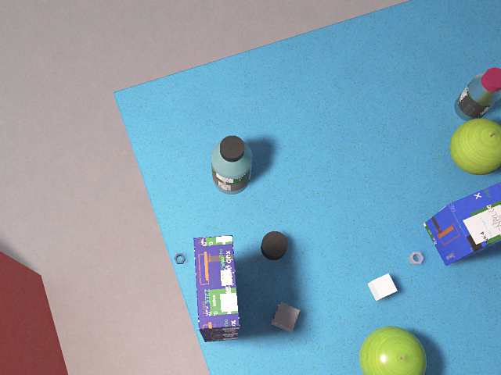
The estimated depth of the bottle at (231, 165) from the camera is 726 millimetres.
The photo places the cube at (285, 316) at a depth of 733 millimetres.
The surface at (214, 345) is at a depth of 745 millimetres.
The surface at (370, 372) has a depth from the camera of 690 millimetres.
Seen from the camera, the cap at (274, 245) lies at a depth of 764 millimetres.
